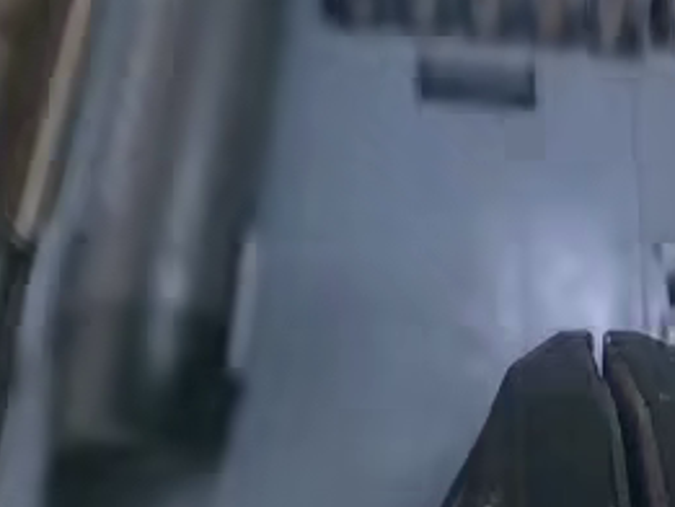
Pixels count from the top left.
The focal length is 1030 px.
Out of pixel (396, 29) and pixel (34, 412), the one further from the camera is pixel (396, 29).
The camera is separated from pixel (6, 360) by 106 mm.
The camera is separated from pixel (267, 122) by 109 mm.
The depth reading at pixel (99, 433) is 92 mm.
